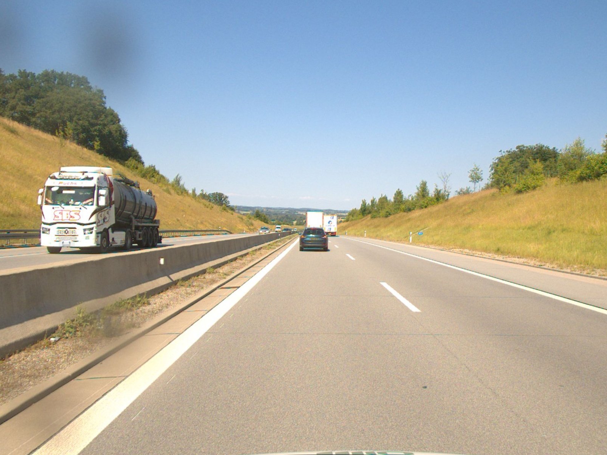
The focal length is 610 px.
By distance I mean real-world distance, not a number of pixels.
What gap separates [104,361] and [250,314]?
12.3ft

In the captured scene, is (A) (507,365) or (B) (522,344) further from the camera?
(B) (522,344)

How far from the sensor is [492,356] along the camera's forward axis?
7327 mm

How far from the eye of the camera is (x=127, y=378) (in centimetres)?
621

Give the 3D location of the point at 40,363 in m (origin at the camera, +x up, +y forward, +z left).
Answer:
(-1.38, 6.70, 2.81)

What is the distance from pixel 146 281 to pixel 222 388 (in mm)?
7142

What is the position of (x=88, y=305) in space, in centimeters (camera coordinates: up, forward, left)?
(-110, 928, 319)

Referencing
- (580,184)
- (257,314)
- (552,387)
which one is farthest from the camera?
(580,184)

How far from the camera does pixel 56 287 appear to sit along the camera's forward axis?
8487 millimetres

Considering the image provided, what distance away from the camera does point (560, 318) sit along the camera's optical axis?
10.3 m

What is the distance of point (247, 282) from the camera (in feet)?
54.9

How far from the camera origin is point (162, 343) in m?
8.30

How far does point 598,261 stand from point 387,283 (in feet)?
38.3

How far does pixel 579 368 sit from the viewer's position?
6.71 meters

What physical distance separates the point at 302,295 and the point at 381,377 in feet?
24.0

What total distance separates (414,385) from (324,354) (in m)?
1.59

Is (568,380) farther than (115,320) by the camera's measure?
No

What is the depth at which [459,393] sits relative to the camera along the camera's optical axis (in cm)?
569

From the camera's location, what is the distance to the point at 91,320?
347 inches

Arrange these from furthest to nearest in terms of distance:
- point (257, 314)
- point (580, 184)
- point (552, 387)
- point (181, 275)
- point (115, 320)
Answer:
point (580, 184)
point (181, 275)
point (257, 314)
point (115, 320)
point (552, 387)

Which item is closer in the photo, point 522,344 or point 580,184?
point 522,344

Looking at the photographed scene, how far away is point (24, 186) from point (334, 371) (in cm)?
5502

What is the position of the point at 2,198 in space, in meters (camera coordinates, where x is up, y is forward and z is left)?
(2.04, 46.21, 22.18)
